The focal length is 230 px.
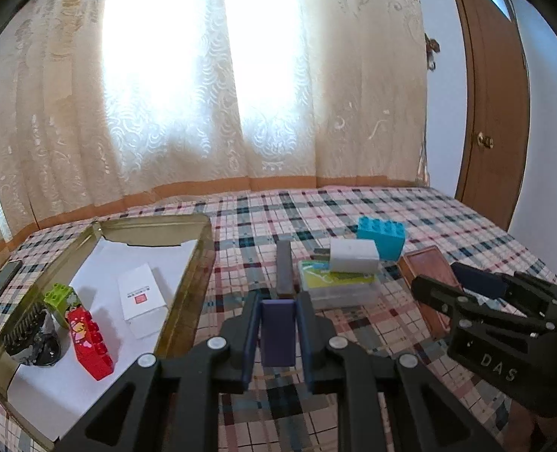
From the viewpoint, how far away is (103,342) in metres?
0.146

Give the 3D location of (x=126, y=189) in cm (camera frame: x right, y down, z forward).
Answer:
(-32.0, -8.3, 40.7)

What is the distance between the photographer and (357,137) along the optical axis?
18.63 inches

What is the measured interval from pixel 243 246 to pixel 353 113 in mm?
370

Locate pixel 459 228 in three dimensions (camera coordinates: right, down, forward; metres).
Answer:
(0.358, -0.001, 0.355)

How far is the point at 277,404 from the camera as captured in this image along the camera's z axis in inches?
4.86

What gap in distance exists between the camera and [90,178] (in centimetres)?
37.1

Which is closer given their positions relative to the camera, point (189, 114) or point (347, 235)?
point (347, 235)

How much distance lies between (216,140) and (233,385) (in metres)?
0.427

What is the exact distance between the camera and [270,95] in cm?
39.1

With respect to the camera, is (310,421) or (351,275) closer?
(310,421)

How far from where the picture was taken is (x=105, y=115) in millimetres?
312

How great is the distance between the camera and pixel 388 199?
1.548 feet

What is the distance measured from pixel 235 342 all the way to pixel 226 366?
11 millimetres

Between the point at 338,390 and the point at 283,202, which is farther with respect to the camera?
the point at 283,202

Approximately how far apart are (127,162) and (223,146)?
202 mm

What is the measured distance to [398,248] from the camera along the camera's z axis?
0.263 metres

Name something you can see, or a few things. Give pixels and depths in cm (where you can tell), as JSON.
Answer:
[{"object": "dark phone-like slab", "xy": [1, 286]}, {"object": "brown door", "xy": [492, 115]}, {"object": "green brick", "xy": [59, 298]}, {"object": "purple block", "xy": [277, 332], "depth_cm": 10.9}, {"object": "red brick", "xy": [90, 343]}, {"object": "open gold tin", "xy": [193, 281], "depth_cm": 18.9}]
